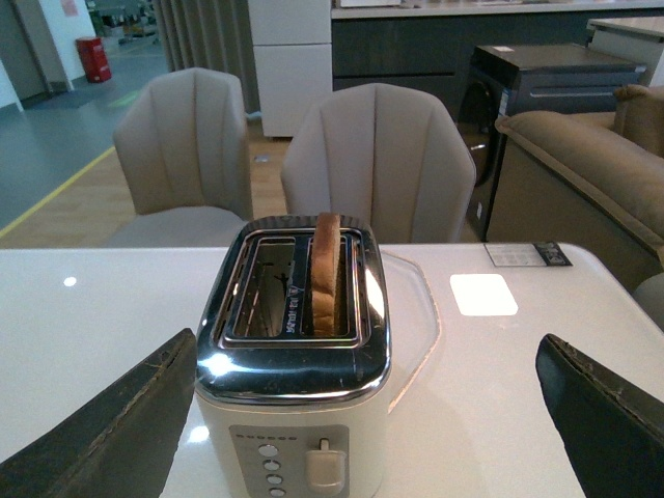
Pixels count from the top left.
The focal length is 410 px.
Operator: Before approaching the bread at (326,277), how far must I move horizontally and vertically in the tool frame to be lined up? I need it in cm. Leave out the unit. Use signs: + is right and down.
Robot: [-1.3, 11.4]
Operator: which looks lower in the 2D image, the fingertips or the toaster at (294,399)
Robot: the toaster at (294,399)
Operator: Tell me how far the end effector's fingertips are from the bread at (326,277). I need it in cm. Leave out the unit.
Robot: 23.4
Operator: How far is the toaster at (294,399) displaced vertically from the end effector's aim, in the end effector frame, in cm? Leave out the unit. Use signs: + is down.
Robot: 14.9
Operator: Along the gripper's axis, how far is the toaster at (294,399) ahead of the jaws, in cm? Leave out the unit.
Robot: 11.1
